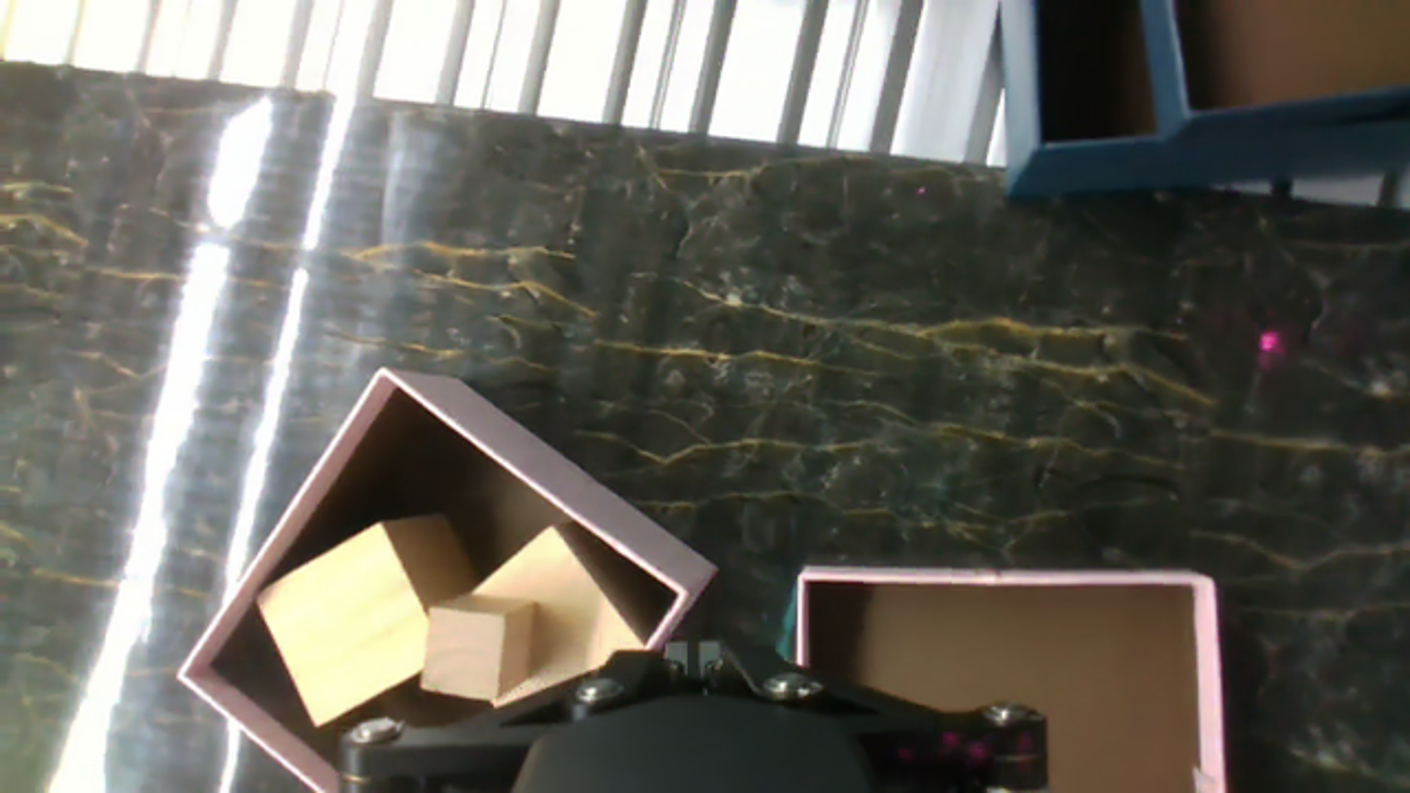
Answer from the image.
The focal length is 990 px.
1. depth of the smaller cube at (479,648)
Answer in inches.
It's about 13.8 inches away.
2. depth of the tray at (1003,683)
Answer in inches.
It's about 16.0 inches away.
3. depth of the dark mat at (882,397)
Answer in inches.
It's about 16.7 inches away.
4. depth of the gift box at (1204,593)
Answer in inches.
It's about 15.0 inches away.
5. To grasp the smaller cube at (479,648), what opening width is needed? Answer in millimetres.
I'd estimate 38 millimetres.
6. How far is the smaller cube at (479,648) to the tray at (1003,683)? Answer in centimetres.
Approximately 21.1 centimetres.
